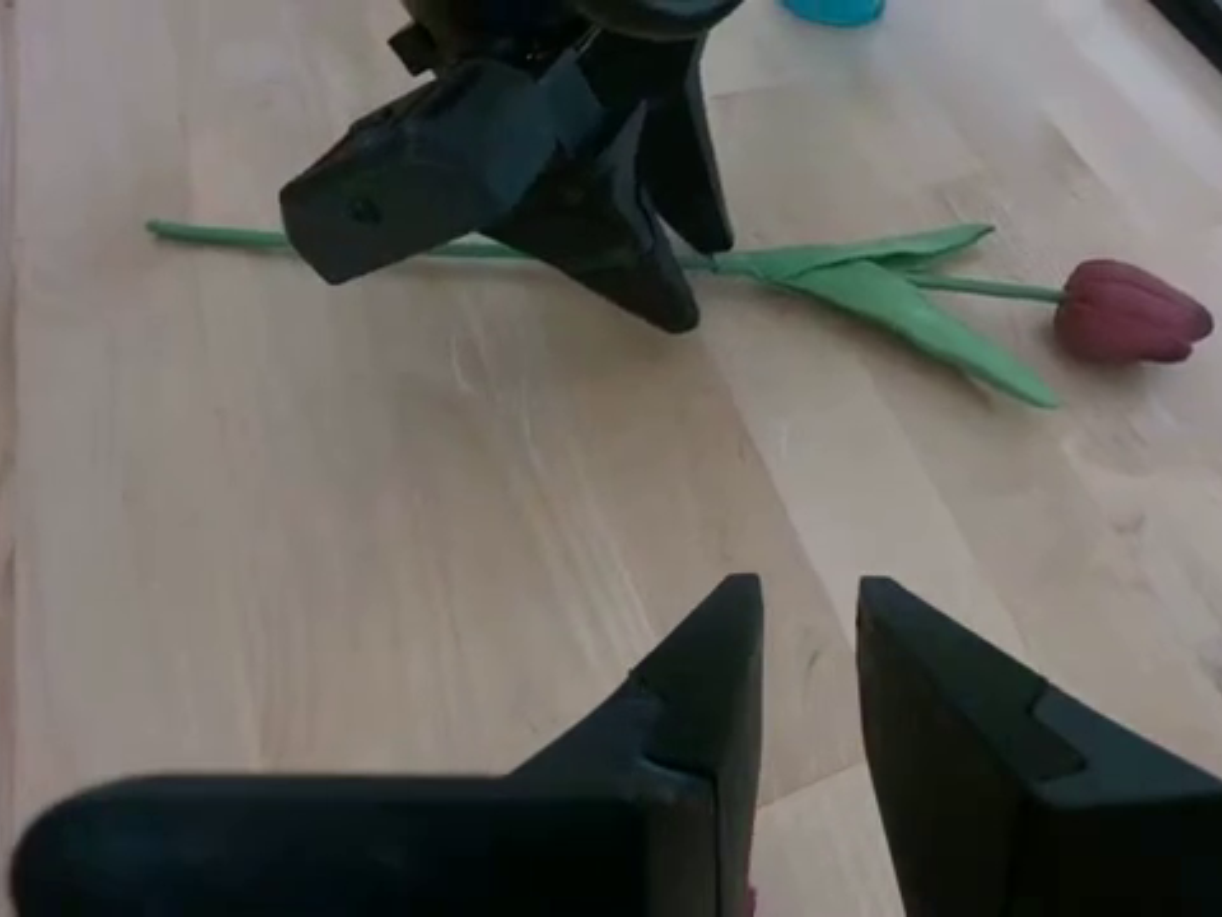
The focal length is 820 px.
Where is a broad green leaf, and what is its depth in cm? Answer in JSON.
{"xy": [861, 289], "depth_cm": 26.7}
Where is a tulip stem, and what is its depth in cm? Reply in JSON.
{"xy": [220, 238], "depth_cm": 25.3}
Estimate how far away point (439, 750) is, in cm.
19.0
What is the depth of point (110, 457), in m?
0.214
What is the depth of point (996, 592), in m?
0.233
